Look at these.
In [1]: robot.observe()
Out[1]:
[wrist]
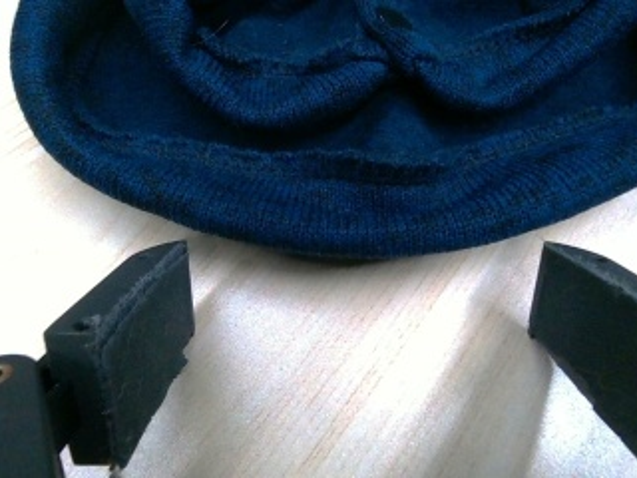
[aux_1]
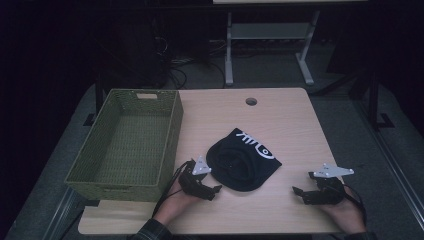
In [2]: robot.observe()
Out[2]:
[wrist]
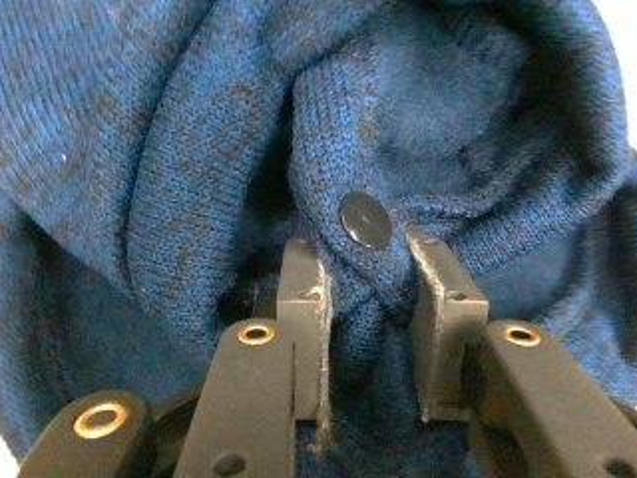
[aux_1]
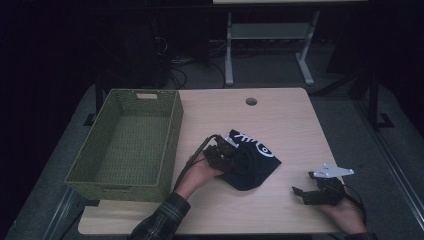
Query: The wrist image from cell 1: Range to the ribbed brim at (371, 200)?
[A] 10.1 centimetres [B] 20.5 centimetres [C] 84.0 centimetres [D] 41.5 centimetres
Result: [A]
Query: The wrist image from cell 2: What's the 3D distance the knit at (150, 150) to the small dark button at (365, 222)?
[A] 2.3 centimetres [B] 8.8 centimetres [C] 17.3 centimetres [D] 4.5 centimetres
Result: [D]
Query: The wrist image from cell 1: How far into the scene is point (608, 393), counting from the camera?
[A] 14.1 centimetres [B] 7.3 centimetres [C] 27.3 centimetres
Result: [B]
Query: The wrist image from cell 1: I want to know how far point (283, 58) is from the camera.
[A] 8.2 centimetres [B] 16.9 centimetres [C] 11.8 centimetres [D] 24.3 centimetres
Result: [C]
